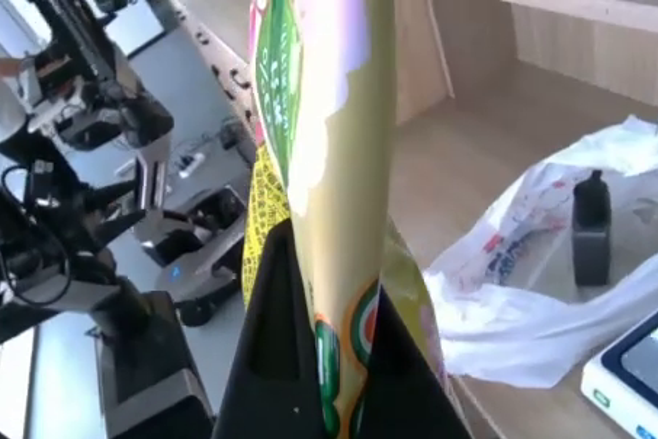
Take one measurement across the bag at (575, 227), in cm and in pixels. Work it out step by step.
Actual size ≈ 21.3 cm
Edge pixels: (534, 166), (637, 320)
Apparent size = √((637 - 534)² + (320 - 166)²) = 185 px
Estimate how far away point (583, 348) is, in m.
0.504
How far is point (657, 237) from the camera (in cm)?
54.8
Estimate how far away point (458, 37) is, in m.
0.859
